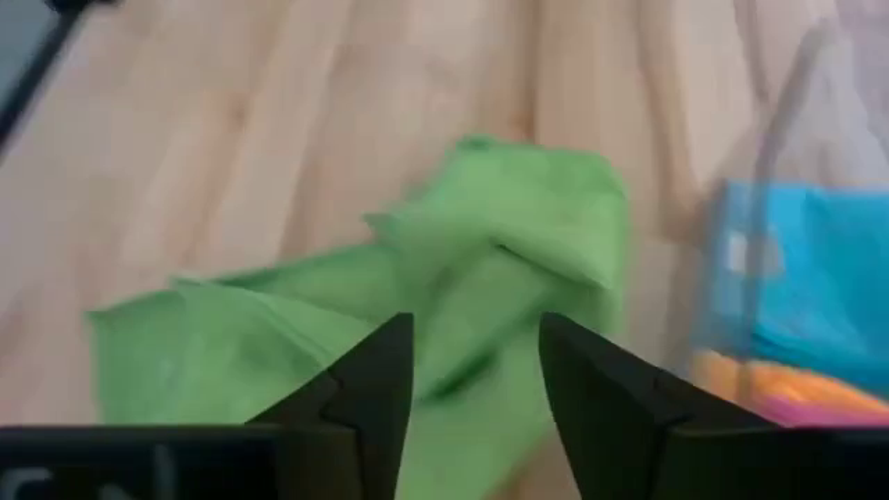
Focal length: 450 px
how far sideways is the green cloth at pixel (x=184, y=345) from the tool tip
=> 13.8 cm left or so.
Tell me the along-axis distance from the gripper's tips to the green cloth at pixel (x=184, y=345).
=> Estimated 9.4 cm.
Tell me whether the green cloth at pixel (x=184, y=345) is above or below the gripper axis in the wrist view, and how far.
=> 6.4 cm down in the tool frame.
